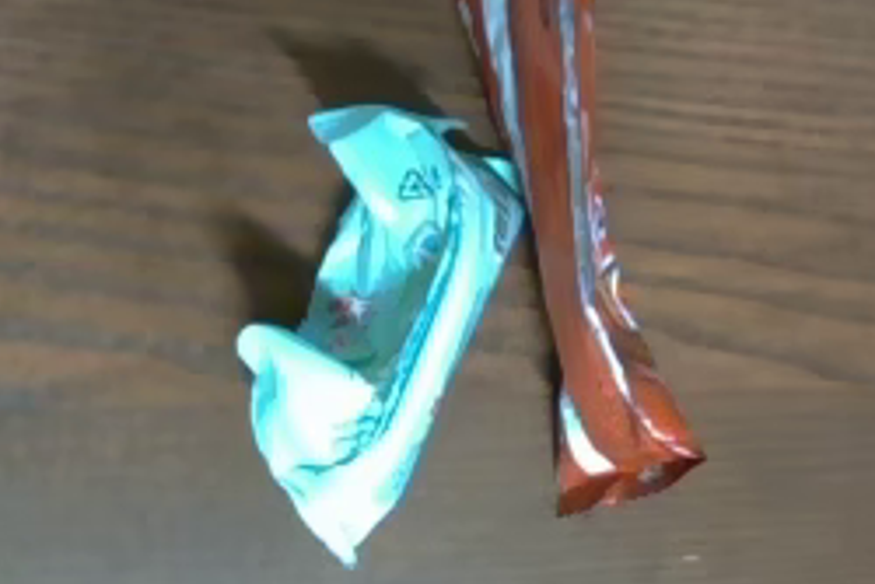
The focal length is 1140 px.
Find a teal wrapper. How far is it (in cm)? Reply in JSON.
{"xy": [355, 372], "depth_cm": 28.6}
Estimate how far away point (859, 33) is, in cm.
37.9
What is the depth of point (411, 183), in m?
0.292
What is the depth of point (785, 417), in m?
0.370
